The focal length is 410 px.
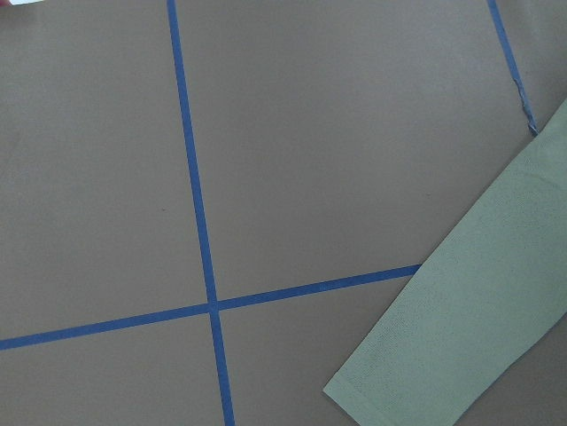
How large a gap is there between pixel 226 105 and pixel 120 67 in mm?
135

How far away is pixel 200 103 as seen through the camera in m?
0.483

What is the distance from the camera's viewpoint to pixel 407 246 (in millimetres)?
458

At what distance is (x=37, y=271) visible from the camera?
44.1 cm

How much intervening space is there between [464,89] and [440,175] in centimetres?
11.5

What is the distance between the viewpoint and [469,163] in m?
0.478

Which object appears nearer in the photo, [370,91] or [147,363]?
[147,363]

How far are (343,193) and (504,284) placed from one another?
0.203m

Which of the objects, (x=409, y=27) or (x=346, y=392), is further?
(x=409, y=27)

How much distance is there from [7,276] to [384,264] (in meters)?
0.406

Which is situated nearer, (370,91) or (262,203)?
(262,203)

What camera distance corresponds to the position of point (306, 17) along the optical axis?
50.9cm

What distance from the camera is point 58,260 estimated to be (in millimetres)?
444

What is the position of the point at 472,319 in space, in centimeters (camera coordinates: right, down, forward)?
(20.3, 11.3, 44.4)

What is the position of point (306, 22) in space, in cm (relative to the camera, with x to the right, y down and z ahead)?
(2.7, -23.7, 50.8)

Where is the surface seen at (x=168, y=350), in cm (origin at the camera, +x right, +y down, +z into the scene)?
(-12.0, 14.0, 43.0)

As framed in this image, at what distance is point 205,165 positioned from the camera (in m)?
0.469

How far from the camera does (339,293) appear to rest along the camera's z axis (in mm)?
446

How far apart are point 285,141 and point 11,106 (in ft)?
1.053

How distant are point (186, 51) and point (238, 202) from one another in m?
0.198

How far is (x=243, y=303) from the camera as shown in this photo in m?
0.441
